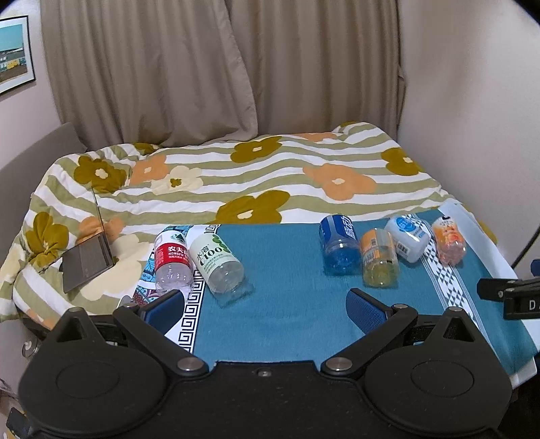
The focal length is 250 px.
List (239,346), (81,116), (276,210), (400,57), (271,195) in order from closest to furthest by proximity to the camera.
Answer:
(239,346), (276,210), (271,195), (400,57), (81,116)

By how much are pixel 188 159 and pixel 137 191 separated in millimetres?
312

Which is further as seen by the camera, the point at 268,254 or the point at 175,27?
the point at 175,27

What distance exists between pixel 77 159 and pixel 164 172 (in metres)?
0.51

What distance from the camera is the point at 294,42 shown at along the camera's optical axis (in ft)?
3.61

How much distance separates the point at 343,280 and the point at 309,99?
132.3cm

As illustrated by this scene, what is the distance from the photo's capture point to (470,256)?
1.246 ft

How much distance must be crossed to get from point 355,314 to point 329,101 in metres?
1.59

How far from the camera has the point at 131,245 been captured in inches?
30.51

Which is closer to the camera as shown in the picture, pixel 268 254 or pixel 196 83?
pixel 268 254

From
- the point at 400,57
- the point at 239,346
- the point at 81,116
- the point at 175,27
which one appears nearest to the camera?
the point at 239,346

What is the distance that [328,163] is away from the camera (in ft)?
3.43

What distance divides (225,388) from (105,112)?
1748mm

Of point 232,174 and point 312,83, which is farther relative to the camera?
point 312,83

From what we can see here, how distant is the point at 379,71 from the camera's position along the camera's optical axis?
1164 mm

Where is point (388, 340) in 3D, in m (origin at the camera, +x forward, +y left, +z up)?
(0.069, -0.040, -0.034)

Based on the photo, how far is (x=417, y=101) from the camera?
1.04 metres

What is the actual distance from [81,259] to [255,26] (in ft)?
4.56

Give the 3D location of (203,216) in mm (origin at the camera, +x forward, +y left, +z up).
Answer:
(866, 214, 59)

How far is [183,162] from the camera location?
1200 millimetres

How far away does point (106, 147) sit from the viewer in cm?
125.6

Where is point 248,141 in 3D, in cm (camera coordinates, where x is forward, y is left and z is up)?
(132.1, 9.1, 51.0)

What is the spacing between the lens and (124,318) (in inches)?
3.15
